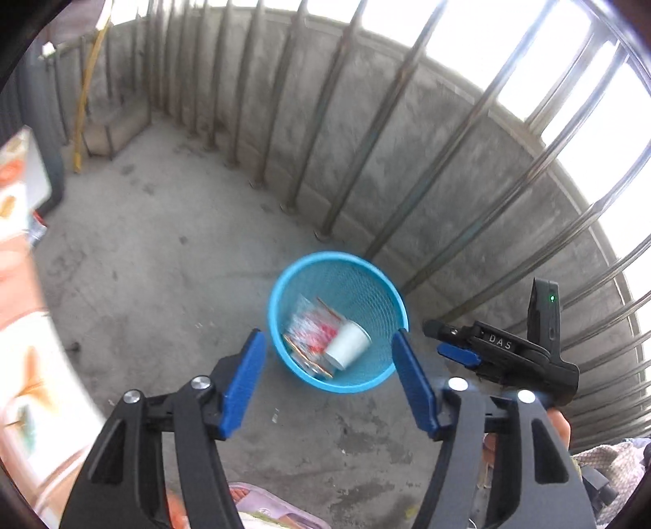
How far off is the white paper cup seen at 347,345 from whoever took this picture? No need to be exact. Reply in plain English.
The depth of the white paper cup seen at 347,345 is 49 cm.
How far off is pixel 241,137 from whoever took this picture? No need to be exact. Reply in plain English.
The depth of pixel 241,137 is 76 cm.
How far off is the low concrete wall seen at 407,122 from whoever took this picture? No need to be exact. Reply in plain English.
The depth of the low concrete wall seen at 407,122 is 49 cm.
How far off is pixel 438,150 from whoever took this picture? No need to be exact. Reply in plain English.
The depth of pixel 438,150 is 50 cm.
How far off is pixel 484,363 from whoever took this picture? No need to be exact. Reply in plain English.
The depth of pixel 484,363 is 17 cm.
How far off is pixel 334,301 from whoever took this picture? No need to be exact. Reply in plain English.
The depth of pixel 334,301 is 54 cm.
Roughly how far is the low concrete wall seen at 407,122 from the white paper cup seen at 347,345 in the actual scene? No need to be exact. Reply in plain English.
The segment joining the low concrete wall seen at 407,122 and the white paper cup seen at 347,345 has a length of 52 cm.
